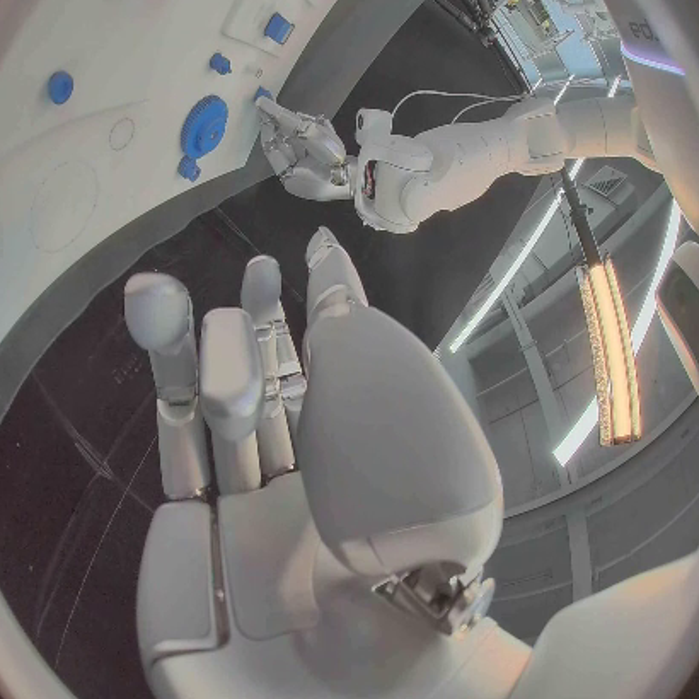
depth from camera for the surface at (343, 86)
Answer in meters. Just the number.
0.443

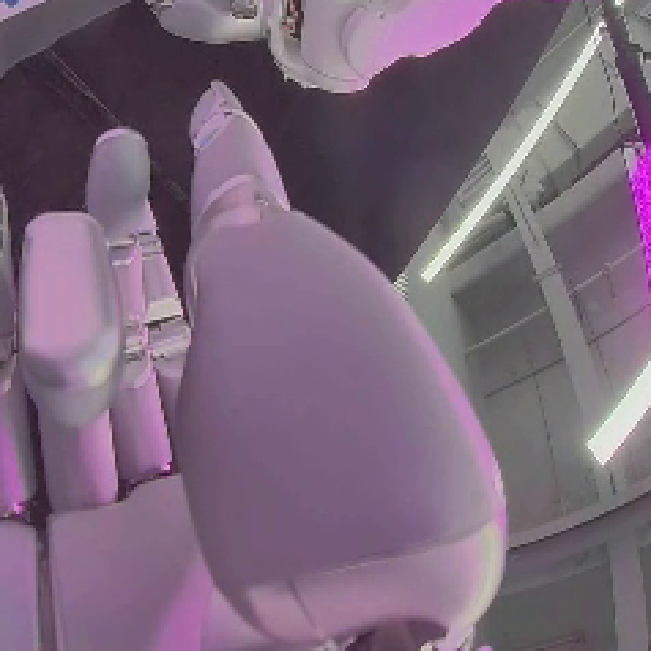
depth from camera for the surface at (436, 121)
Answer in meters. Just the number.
1.226

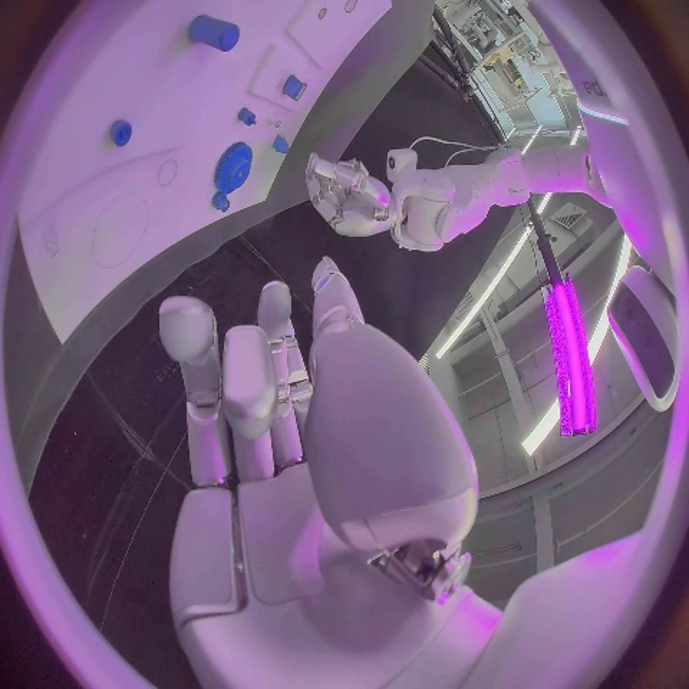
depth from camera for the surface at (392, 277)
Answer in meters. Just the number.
1.159

